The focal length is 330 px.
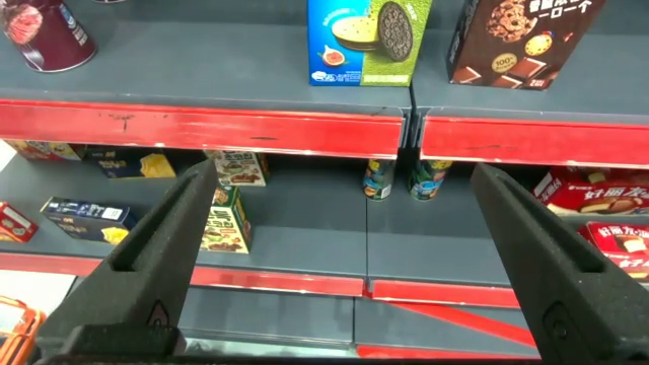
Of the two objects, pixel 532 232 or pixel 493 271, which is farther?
pixel 493 271

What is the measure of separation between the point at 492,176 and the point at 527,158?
0.663ft

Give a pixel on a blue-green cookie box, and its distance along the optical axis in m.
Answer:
(367,41), 0.257 m

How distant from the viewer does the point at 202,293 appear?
97.1cm

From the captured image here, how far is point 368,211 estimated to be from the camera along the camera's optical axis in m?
0.678

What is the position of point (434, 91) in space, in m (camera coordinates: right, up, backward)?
(0.097, 0.078, -0.282)

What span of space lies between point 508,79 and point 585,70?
8.4 cm

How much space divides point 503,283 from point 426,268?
13.7 centimetres

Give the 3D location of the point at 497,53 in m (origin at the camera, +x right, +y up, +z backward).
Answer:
(0.141, 0.104, -0.263)

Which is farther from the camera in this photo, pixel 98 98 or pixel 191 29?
pixel 191 29

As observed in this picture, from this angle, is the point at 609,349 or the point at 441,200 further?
the point at 441,200

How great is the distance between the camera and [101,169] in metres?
0.737

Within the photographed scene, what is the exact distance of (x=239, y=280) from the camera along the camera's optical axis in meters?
0.625

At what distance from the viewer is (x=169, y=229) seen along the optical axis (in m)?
0.090

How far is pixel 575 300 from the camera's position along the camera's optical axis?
0.073 meters

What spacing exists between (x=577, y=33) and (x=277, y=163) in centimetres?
59.9

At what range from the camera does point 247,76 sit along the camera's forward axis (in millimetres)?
307

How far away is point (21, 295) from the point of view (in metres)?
1.007
